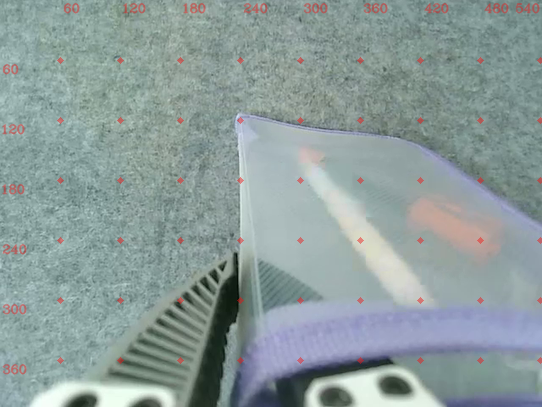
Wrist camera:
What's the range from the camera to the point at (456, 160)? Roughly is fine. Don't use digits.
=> two hundred seventy-six millimetres
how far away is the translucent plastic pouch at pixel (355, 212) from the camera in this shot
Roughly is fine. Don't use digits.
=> two hundred thirty-eight millimetres
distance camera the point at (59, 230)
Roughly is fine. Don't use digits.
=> two hundred sixty-two millimetres
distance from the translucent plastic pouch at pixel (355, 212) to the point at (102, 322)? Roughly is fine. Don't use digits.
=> one hundred seventy-nine millimetres
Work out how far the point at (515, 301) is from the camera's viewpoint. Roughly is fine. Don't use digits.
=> two hundred twenty-two millimetres
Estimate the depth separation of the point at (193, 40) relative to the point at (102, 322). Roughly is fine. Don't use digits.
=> thirty-eight millimetres
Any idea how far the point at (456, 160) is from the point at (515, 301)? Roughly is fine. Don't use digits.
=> one hundred three millimetres
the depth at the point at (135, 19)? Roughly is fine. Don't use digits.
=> two hundred ninety-two millimetres
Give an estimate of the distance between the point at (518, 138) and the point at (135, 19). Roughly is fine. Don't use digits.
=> two hundred ninety-eight millimetres
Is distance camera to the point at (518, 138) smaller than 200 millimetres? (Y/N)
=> N
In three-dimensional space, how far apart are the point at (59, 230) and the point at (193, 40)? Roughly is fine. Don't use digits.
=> one hundred sixty-eight millimetres
